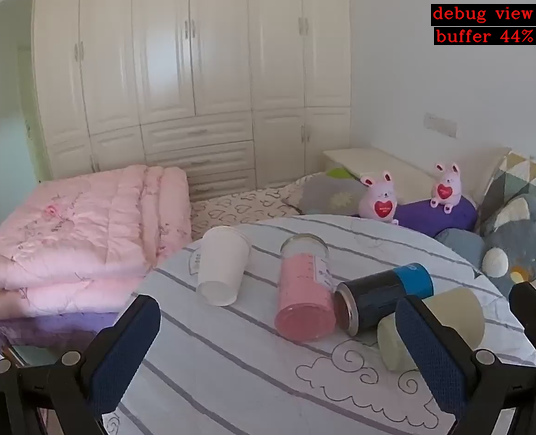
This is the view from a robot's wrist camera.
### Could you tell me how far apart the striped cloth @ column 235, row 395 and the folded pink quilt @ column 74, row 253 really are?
0.7 m.

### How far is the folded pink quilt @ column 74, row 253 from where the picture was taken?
0.7 m.

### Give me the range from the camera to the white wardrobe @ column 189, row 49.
1.6 m.

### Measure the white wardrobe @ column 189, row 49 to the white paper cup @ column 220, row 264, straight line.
1.8 m.

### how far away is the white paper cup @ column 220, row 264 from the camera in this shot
0.4 m.

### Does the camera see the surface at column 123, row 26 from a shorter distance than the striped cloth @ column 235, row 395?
No.

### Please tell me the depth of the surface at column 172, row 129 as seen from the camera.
1.8 m.

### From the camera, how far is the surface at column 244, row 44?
1.7 m.

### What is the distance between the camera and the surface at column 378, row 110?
1.8 m.

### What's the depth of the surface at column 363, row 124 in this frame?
2.0 m.

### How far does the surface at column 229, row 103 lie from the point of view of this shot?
1.9 m.

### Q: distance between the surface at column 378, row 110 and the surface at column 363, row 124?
0.2 m.

